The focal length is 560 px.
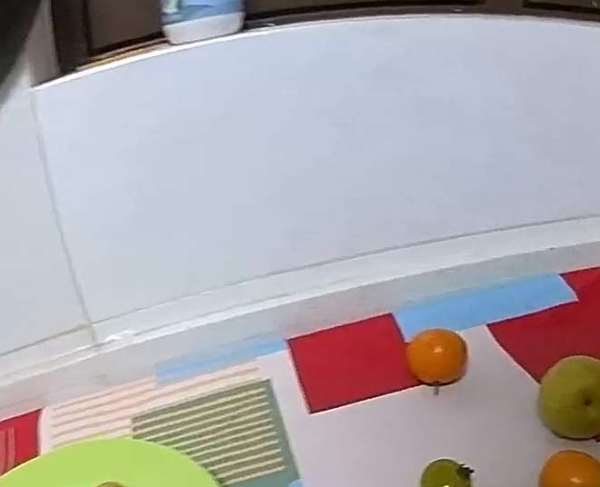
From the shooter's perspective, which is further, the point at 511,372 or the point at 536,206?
the point at 536,206

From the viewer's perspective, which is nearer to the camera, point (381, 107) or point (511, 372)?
point (511, 372)

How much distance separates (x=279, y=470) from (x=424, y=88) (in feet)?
0.975

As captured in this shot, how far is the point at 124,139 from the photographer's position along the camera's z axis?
1.282ft

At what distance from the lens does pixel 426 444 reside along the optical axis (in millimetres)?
310

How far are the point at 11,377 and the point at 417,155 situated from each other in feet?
1.220

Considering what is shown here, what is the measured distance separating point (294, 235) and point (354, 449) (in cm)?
18.0

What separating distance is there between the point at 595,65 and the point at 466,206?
18.0 centimetres

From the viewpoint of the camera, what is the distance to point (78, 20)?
41.8 centimetres

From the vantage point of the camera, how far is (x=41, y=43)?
38.6 cm

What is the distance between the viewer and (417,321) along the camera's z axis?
43.0 cm

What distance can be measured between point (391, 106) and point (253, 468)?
0.279 metres

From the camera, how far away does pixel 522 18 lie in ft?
1.393

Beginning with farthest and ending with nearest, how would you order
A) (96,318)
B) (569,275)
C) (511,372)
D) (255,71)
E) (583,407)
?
1. (569,275)
2. (96,318)
3. (255,71)
4. (511,372)
5. (583,407)

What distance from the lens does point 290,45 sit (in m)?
0.394

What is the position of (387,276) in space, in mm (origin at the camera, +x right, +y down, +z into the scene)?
(71, 27, 451)

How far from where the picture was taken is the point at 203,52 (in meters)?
0.383

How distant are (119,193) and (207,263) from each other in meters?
0.089

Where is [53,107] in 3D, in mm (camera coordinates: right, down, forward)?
(-180, -106, 372)

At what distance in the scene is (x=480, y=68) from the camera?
423 millimetres

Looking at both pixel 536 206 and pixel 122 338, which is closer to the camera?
pixel 122 338

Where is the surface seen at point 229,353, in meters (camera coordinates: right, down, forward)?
(-0.056, 0.083, 0.428)

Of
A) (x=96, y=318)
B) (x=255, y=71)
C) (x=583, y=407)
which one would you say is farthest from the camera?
(x=96, y=318)
